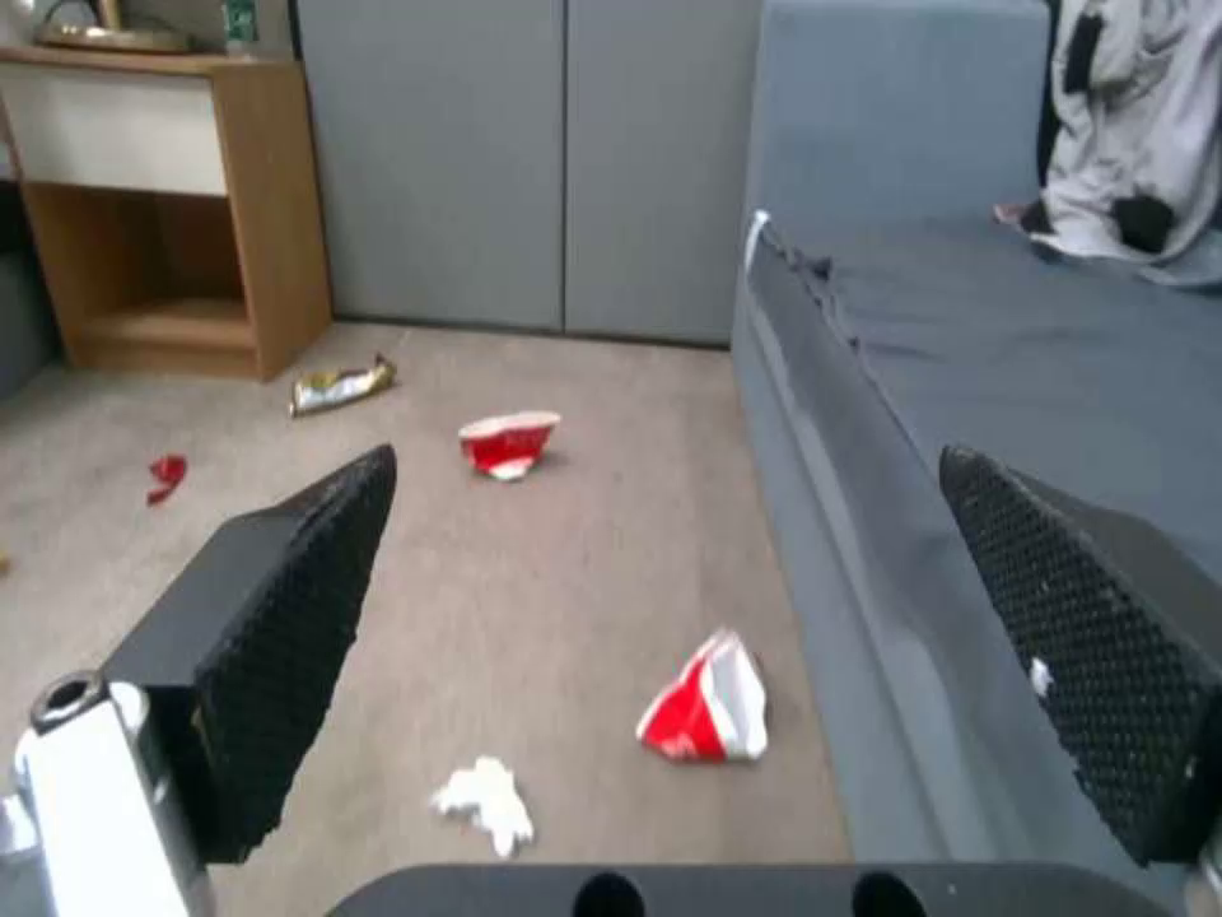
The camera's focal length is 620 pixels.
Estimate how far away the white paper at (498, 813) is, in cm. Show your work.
Actual span ≈ 9.0 cm
Endpoints: (453, 772), (530, 841)
Apparent span = √((530 - 453)² + (841 - 772)²) = 103 px
Distance from the camera = focal length · actual span / apparent span = 620 · 9.0 / 103 = 54.2 cm
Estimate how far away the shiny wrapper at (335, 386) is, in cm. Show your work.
Actual span ≈ 19.5 cm
Endpoints: (292, 399), (395, 370)
Apparent span = √((395 - 292)² + (399 - 370)²) = 107 px
Distance from the camera = focal length · actual span / apparent span = 620 · 19.5 / 107 = 113.0 cm
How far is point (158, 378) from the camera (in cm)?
122.0
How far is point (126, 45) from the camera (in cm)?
106.4
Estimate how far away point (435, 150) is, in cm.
134.8
